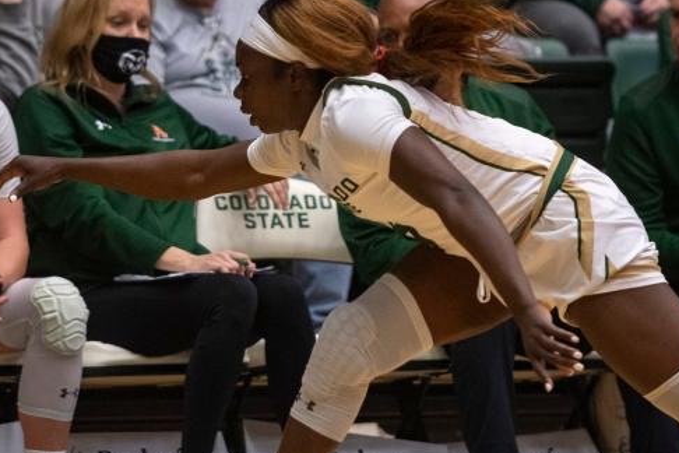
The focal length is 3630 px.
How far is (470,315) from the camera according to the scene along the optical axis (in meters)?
7.94

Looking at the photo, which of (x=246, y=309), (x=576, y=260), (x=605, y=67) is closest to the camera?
(x=576, y=260)

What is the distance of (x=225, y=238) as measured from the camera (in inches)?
443

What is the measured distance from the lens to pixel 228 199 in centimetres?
1128

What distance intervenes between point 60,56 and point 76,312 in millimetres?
1409

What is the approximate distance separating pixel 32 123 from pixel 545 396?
252cm

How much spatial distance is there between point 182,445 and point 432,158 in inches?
118

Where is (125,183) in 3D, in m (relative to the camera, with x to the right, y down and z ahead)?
(-0.49, -0.10, 8.34)

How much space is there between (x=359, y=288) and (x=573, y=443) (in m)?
1.03

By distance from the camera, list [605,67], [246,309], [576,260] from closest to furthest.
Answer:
[576,260], [246,309], [605,67]

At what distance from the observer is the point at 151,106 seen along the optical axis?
1115 cm

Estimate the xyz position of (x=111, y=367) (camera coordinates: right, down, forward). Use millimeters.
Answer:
(-643, 395, 10222)

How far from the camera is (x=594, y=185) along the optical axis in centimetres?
785

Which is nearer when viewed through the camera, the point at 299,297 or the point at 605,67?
the point at 299,297

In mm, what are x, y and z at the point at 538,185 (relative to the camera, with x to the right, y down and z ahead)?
(421, -87, 7670)

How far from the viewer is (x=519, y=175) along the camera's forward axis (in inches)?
302

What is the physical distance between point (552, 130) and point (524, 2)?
8.75 feet

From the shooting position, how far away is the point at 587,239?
300 inches

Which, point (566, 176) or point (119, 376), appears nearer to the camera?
point (566, 176)

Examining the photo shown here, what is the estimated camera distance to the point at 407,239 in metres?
10.8

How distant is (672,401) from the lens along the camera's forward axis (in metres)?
7.87

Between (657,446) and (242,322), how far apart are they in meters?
1.38
